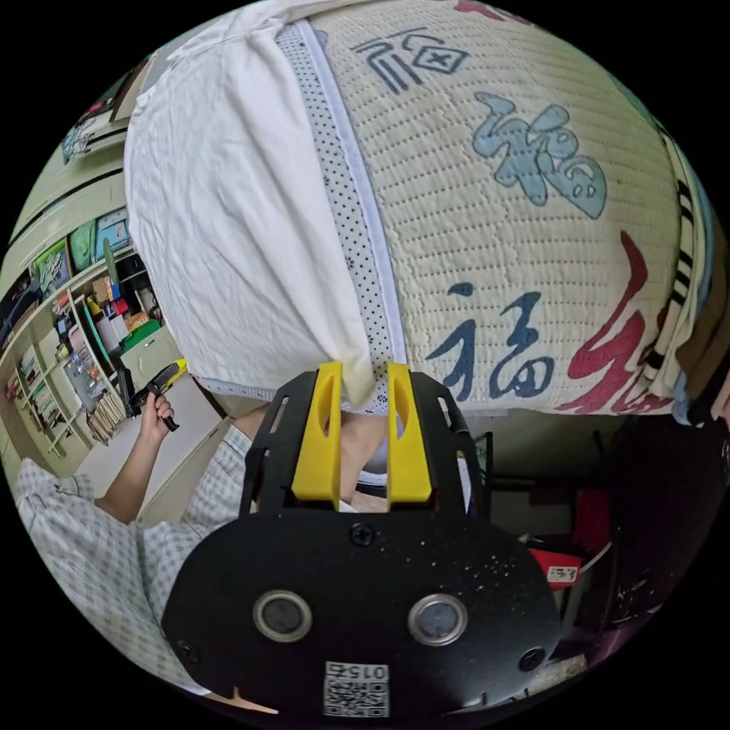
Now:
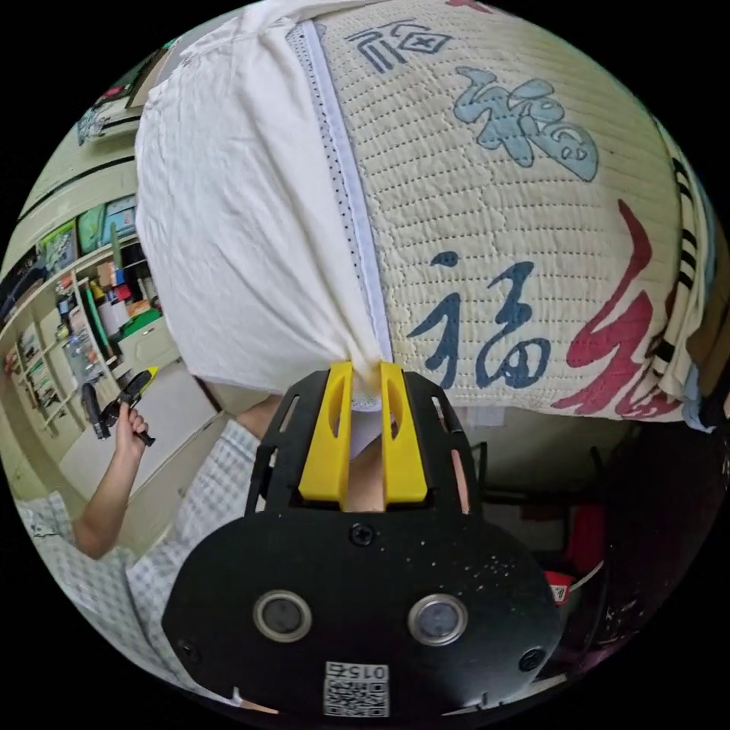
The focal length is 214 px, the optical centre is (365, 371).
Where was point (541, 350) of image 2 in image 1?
[546, 367]
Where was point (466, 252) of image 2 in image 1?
[481, 284]
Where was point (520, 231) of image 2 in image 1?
[530, 264]
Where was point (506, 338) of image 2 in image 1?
[516, 358]
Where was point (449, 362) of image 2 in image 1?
[465, 379]
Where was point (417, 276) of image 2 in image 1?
[434, 304]
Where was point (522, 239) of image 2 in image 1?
[531, 271]
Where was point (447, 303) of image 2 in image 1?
[463, 328]
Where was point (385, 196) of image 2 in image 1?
[404, 228]
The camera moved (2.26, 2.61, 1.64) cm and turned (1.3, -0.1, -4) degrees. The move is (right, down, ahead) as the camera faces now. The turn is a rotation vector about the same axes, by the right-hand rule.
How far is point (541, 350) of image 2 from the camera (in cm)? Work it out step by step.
In image 1: (546, 367)
Lens distortion: too large to triangulate
Estimated depth: about 13.0 cm
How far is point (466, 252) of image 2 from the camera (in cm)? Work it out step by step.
In image 1: (481, 284)
Lens distortion: too large to triangulate
Estimated depth: about 12.8 cm
